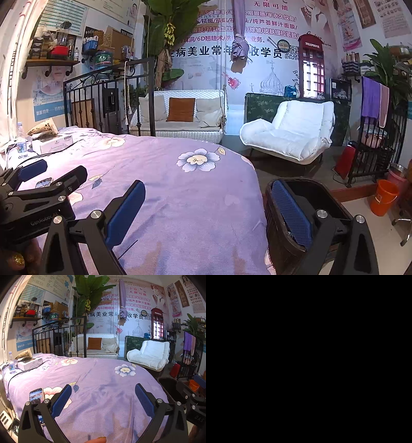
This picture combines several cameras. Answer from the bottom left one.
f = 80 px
I'd like the distance from the camera to pixel 91,338. (Unit: feet) A rough figure will do. Number only.
7
I'd like the distance from the camera to pixel 40,342. (Unit: feet) A rough figure will do. Number only.
4
I'd like the distance from the camera to pixel 155,334. (Unit: feet) A rough figure will do. Number only.
7
I'd like the distance from the camera to pixel 141,339. (Unit: feet) A rough figure will do. Number only.
7
I'd like the distance from the camera to pixel 43,352. (Unit: feet) A rough figure will do. Number only.
4
